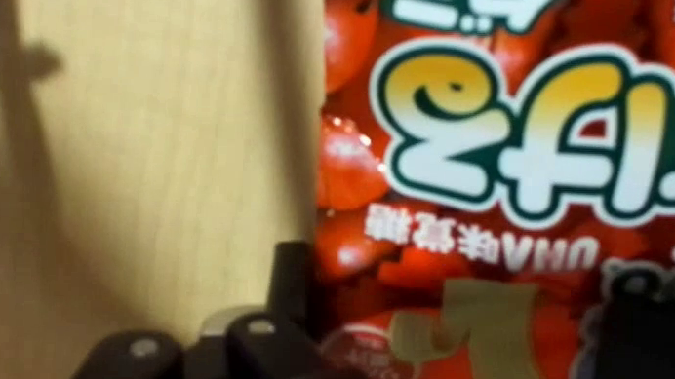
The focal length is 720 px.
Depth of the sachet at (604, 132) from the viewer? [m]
0.13

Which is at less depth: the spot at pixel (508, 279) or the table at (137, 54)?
spot at pixel (508, 279)

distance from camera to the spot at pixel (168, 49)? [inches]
7

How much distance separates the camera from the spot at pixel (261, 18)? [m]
0.16

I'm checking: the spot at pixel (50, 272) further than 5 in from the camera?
Yep

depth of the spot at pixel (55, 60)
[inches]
7

